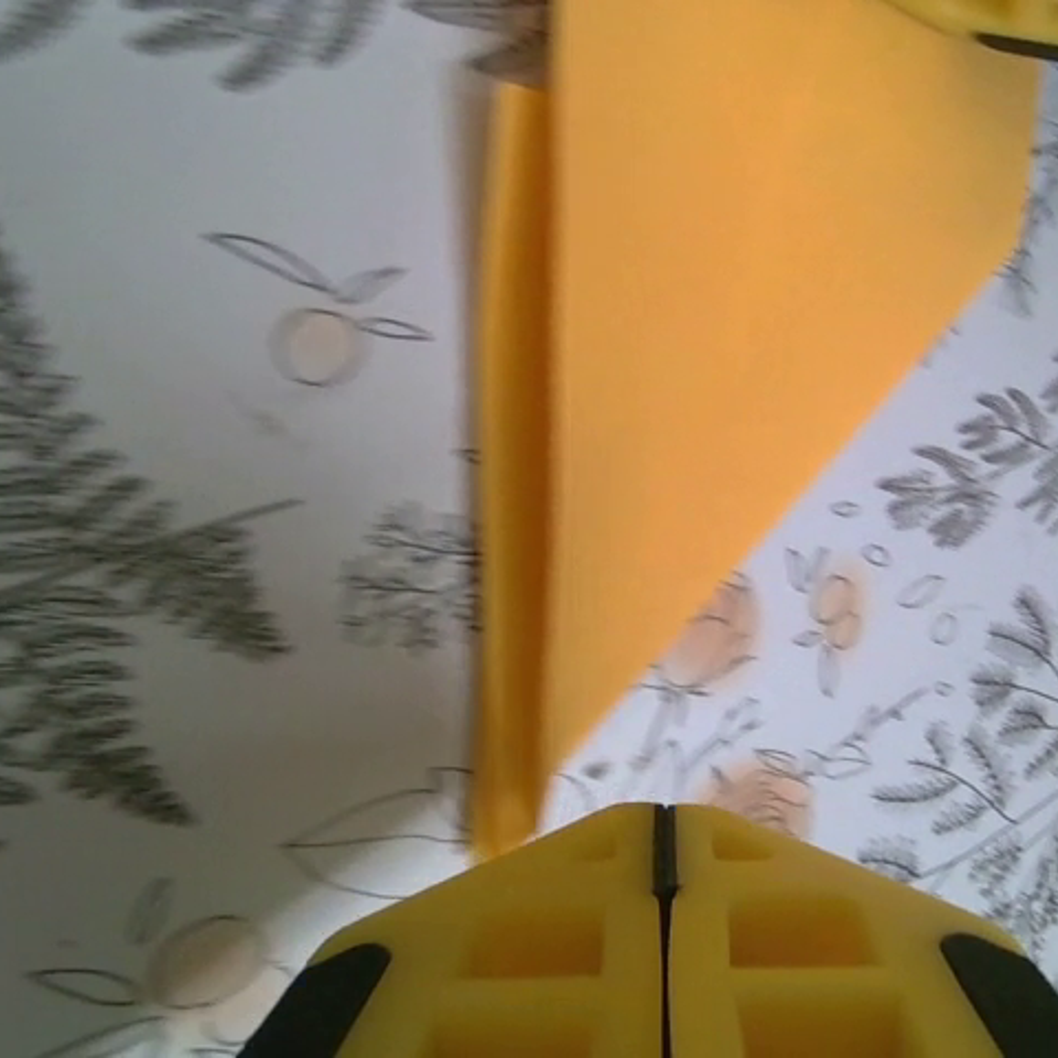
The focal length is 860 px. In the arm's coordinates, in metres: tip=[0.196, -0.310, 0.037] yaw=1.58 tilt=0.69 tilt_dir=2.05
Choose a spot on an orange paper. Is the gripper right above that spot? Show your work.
Orange paper: pixel (785, 177)
Going straight down, the gripper lands at: (557, 771)
Error right in the image ≈ 0.039 m
Error up in the image ≈ 0.079 m
Image right, in the arm's axes = (cos(yaw), sin(yaw)) = (cos(1.58), sin(1.58)) = (-0.009, 1.000)
Image up, in the arm's axes = (-sin(yaw), cos(yaw)) = (-1.000, -0.009)
Move = error right * image right + error up * image up = 0.039 * (-0.009, 1.000) + 0.079 * (-1.000, -0.009) = (-0.079, 0.038) m
New position = tip + move = (0.196, -0.310) + (-0.079, 0.038) = (0.117, -0.272) m
Length of the move = sqrt((-0.079)^2 + 0.038^2) = 0.088 m
Lined up (within 0.02 m)? 0.088 >= 0.02, so no
